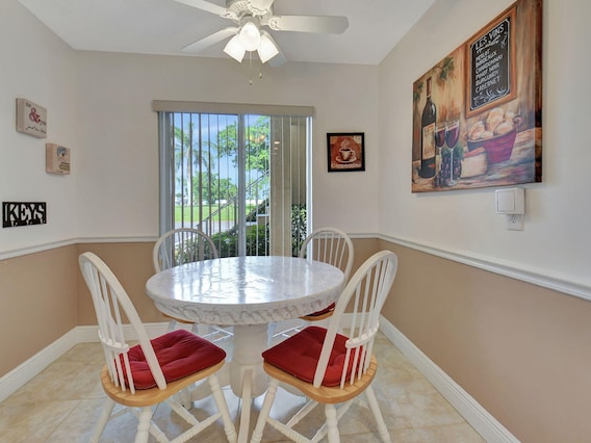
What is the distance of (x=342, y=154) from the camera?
277cm

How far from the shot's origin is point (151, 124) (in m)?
2.60

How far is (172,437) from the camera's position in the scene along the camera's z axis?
151cm

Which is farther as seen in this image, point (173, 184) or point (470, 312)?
point (173, 184)

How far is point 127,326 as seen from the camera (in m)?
2.62

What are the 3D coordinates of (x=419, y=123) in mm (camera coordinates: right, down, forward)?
(844, -665, 2053)

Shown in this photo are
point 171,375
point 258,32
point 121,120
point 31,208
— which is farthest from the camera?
point 121,120

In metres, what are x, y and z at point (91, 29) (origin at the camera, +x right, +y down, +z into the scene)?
(-1.48, -1.39, 2.25)

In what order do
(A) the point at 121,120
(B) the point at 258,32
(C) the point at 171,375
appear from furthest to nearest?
(A) the point at 121,120 > (B) the point at 258,32 > (C) the point at 171,375

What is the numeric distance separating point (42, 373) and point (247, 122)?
2388 mm

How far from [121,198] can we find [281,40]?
1.83m

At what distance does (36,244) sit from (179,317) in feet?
5.10

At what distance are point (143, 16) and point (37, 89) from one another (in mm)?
884

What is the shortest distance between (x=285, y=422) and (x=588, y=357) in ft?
4.37

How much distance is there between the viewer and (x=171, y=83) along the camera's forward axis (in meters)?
2.61

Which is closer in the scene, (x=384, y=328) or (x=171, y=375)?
(x=171, y=375)

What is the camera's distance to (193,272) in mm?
1653

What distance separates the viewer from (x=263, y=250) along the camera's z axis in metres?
2.80

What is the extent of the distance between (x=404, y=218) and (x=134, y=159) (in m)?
2.27

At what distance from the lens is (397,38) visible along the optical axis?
7.72 feet

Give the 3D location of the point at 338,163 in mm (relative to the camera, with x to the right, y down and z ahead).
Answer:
(396, -525, 2777)

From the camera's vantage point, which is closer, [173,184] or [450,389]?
[450,389]

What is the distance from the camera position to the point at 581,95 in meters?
1.04
